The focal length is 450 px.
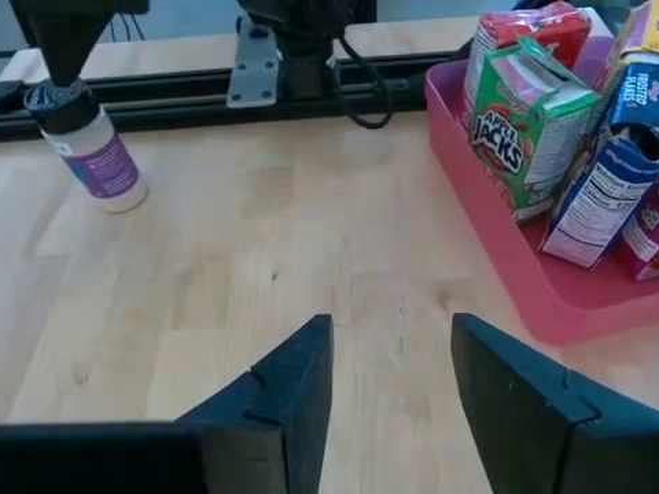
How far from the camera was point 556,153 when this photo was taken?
0.888ft

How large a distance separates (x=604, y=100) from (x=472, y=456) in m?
0.23

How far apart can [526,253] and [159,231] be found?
28.3cm

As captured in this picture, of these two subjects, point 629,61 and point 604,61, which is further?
point 604,61

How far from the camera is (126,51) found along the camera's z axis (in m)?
0.54

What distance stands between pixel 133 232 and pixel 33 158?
164 millimetres

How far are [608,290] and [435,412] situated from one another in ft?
0.50

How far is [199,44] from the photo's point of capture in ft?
1.74

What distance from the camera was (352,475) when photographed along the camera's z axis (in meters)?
0.25

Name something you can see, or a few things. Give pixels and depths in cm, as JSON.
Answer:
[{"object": "pink tray", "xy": [564, 309], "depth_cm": 24.6}]

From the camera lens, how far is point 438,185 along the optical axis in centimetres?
37.2

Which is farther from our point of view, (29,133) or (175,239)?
(29,133)

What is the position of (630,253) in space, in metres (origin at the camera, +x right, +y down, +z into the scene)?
(0.205, 0.004, 0.291)

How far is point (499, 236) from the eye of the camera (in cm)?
29.7

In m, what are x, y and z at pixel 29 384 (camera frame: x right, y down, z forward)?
(-0.202, 0.093, 0.305)

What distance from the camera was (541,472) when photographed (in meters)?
0.06

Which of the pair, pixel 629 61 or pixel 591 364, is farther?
pixel 591 364

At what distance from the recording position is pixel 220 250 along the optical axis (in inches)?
14.02
